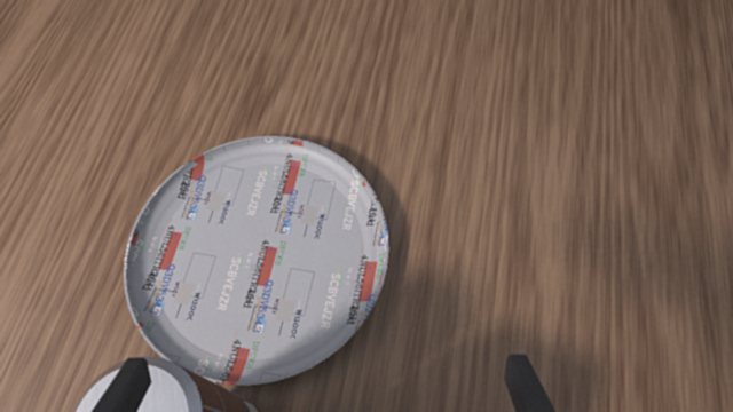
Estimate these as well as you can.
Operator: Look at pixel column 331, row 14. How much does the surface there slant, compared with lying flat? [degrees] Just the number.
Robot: 0
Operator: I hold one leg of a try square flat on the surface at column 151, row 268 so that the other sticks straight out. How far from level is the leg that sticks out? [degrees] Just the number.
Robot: 75
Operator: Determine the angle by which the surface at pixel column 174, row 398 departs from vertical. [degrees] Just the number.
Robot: 90
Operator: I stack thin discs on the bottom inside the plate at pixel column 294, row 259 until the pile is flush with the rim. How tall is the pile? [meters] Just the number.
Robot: 0.011
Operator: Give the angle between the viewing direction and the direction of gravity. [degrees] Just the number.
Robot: 27
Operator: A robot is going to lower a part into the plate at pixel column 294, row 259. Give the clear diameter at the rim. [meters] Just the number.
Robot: 0.176
